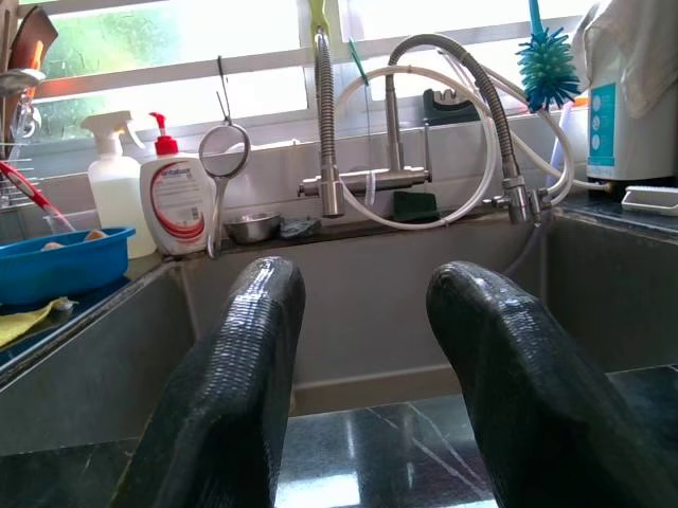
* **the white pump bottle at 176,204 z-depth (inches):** 22.3
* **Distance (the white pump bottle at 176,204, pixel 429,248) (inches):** 13.6
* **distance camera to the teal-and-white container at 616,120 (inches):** 20.2
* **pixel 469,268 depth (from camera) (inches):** 3.6
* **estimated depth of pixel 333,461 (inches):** 5.5
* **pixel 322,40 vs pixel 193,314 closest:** pixel 322,40
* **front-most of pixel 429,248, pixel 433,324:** pixel 433,324
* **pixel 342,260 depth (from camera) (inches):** 23.1
